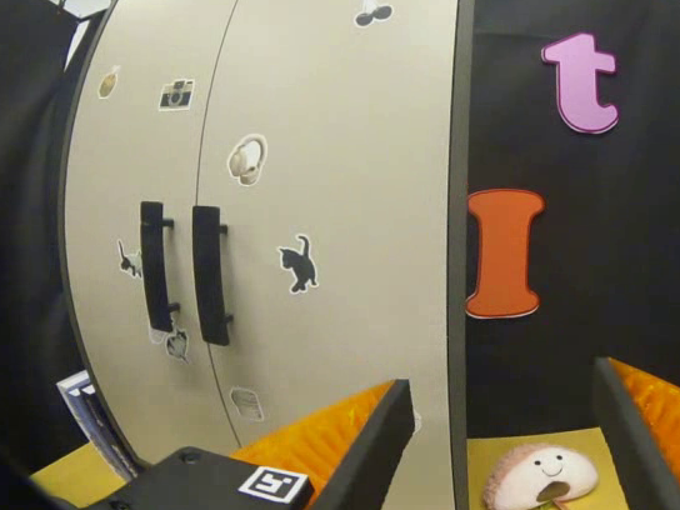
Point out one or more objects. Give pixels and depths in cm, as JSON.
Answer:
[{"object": "pink smiling toy", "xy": [540, 478], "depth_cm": 54.1}]

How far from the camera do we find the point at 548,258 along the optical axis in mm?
780

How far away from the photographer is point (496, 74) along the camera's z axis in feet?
2.669

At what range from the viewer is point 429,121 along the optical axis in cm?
35.4

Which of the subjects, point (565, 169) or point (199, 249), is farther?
point (565, 169)

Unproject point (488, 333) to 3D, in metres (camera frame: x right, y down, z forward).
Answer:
(0.313, 0.202, 0.819)

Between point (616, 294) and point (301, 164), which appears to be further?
point (616, 294)

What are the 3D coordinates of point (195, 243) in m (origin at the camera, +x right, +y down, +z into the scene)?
(-0.140, -0.008, 0.365)

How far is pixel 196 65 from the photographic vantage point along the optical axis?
1.293ft

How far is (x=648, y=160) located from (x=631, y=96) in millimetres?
203

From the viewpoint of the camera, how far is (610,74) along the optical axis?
0.730 meters

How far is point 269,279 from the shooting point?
39.6 centimetres

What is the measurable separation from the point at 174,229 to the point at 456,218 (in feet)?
0.986

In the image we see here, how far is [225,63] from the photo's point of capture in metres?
0.388

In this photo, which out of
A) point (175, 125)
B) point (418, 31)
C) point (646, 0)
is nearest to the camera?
point (418, 31)

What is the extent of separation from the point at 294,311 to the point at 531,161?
676mm

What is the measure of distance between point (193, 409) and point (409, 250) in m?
0.342

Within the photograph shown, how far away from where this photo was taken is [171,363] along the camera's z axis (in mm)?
428
